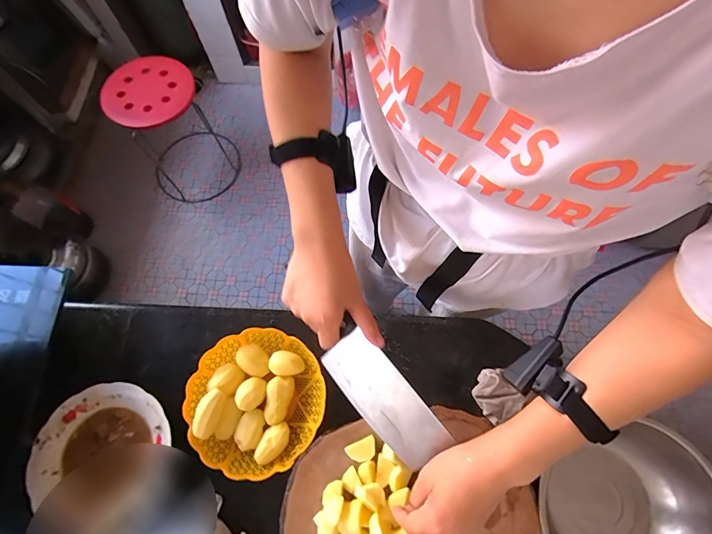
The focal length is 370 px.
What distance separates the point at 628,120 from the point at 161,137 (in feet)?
5.693

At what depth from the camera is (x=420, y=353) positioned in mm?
608

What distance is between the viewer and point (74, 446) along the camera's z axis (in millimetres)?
540

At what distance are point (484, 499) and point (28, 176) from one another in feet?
5.699

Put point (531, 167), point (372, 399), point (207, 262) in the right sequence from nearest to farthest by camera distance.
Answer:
1. point (531, 167)
2. point (372, 399)
3. point (207, 262)

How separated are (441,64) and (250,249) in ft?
4.363

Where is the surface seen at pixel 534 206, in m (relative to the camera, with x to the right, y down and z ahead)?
(0.145, -0.049, 0.297)

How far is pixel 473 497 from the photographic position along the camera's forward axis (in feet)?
1.200

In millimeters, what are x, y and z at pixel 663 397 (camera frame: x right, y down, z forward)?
(265, 112, 317)

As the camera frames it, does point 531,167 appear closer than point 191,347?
Yes

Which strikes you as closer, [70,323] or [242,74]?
[70,323]

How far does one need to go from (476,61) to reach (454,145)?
6.6 centimetres

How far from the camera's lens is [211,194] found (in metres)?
1.554

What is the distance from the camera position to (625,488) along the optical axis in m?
0.560

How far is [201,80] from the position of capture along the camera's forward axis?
5.693 ft

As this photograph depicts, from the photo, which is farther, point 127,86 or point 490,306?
point 127,86

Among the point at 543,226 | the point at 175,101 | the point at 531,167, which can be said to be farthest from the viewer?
the point at 175,101

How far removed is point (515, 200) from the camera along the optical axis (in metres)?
0.300

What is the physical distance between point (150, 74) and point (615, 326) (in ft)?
4.762

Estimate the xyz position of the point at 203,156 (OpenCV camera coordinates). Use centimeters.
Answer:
(-66.0, -48.0, 157.7)

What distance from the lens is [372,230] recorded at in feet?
2.036

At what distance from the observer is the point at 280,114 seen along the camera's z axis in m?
0.392

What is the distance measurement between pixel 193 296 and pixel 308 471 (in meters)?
1.076
